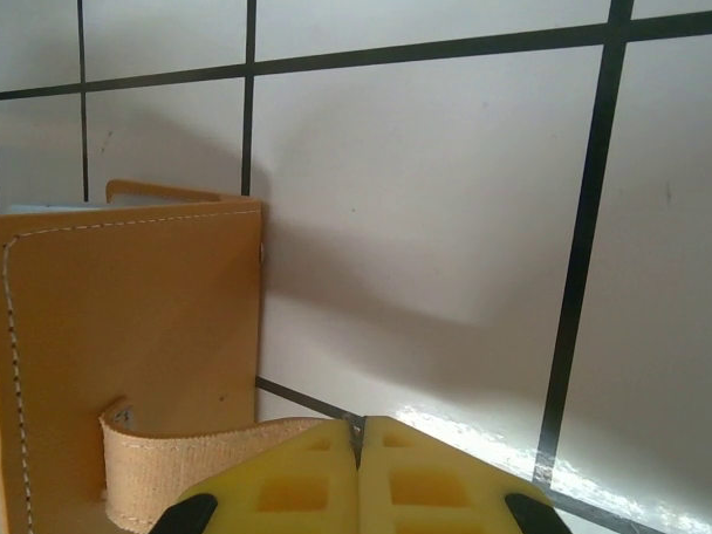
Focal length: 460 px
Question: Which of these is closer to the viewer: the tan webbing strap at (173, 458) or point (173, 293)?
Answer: the tan webbing strap at (173, 458)

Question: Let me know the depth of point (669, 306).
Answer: 9.0 centimeters

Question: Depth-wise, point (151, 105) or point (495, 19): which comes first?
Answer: point (495, 19)

